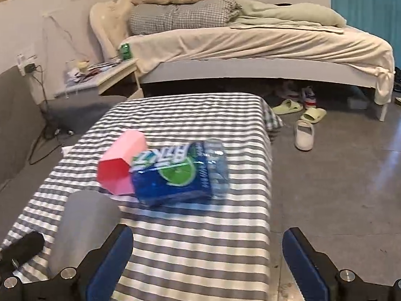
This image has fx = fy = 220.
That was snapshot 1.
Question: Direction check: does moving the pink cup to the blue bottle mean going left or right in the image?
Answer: Right.

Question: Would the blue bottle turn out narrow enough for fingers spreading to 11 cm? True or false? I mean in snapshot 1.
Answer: True.

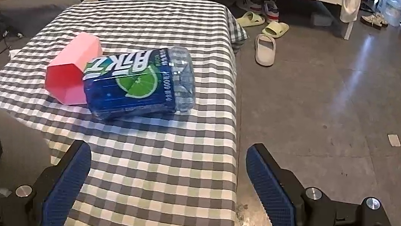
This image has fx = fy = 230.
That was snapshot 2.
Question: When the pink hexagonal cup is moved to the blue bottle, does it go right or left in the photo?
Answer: Right.

